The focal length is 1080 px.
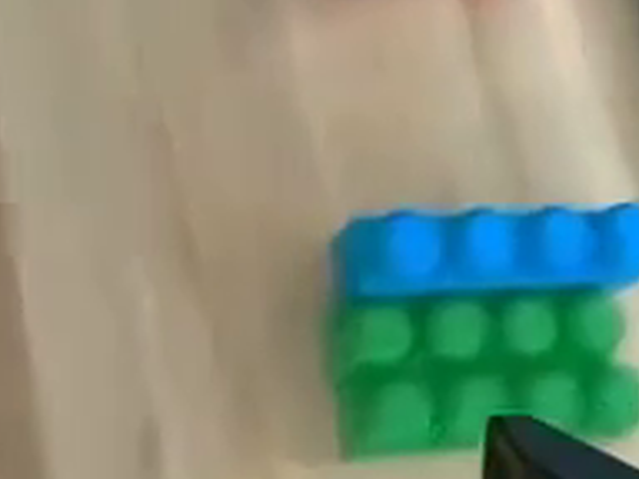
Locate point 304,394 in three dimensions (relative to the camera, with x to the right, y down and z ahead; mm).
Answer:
(-7, 65, 450)

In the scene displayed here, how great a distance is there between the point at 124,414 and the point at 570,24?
289 millimetres

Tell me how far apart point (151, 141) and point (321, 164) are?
0.249ft

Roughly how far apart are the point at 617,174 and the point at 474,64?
3.35 inches

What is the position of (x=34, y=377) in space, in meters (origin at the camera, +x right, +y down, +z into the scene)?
(-0.114, 0.055, 0.420)

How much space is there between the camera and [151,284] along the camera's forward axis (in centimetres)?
44.5

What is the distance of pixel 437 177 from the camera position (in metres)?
0.497

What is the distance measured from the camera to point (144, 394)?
43.1 centimetres

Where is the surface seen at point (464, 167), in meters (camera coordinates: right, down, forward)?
(0.065, -0.032, 0.502)

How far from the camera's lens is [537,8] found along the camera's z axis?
1.769ft

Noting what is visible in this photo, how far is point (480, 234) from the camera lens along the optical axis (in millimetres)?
429

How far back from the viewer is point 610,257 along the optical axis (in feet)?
1.473

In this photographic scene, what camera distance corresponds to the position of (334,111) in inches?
19.37

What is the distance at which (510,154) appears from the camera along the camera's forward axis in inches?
20.10

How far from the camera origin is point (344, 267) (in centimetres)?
45.2
